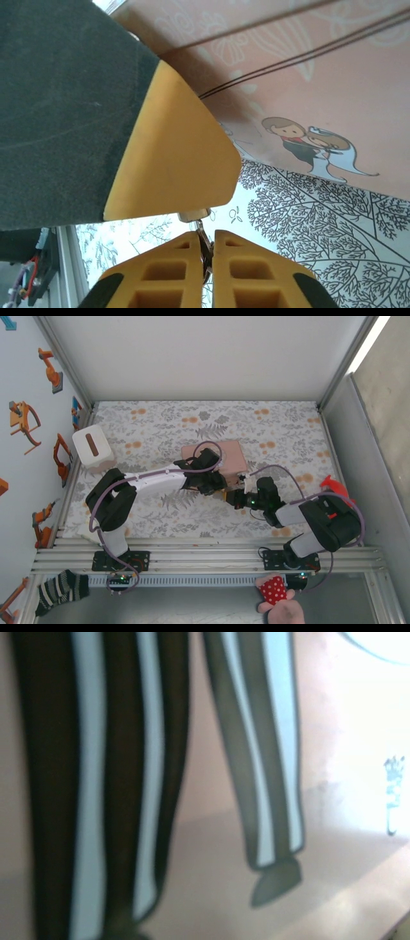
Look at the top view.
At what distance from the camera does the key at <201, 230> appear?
approx. 8.8 cm
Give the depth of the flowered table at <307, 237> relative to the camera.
approx. 12.5 cm
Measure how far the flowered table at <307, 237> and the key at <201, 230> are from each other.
approx. 6.5 cm
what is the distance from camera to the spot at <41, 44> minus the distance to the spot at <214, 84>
approx. -2.8 cm
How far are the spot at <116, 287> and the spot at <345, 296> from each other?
approx. 9.6 cm
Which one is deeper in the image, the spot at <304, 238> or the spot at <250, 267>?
the spot at <304, 238>
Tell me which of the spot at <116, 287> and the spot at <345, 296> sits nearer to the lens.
the spot at <116, 287>
